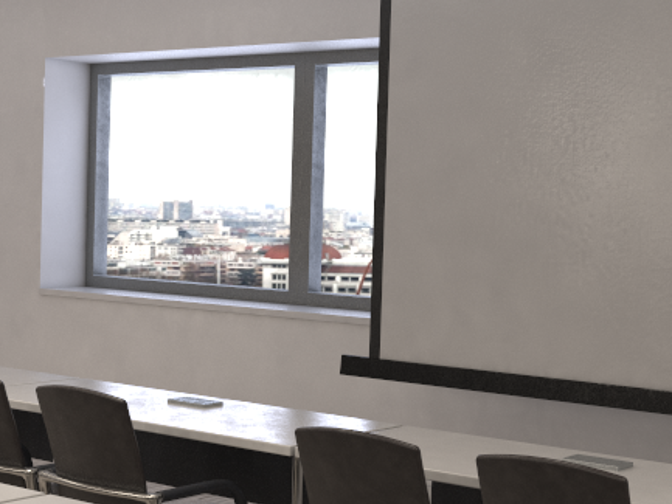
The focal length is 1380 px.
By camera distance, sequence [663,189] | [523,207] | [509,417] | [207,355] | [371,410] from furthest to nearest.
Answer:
[207,355], [371,410], [509,417], [523,207], [663,189]

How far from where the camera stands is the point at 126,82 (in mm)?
8633

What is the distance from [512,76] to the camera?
576cm

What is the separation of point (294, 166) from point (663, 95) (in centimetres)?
284

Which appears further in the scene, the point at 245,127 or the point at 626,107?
the point at 245,127

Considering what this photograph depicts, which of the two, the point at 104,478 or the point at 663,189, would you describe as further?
the point at 663,189

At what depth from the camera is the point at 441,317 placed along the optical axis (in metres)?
5.98

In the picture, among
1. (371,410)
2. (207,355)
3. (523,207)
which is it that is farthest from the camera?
(207,355)

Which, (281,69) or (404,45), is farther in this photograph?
(281,69)

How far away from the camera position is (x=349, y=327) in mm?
7071

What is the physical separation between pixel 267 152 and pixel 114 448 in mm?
4165

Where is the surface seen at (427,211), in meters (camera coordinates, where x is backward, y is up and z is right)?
(-6.02, 0.18, 0.40)

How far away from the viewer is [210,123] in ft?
26.9

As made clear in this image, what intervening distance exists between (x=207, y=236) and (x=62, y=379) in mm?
3007

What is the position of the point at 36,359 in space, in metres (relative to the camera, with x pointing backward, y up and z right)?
(-8.53, -0.66, -1.86)

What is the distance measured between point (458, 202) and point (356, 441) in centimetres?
272

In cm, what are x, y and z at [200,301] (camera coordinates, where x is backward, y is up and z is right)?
(-777, -28, -76)

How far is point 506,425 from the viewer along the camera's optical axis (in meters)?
6.52

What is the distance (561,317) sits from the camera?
222 inches

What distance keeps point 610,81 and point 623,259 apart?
0.71 metres

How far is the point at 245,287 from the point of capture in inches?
315

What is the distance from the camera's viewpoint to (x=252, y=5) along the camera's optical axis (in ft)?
24.5

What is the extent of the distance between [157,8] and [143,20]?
0.12m
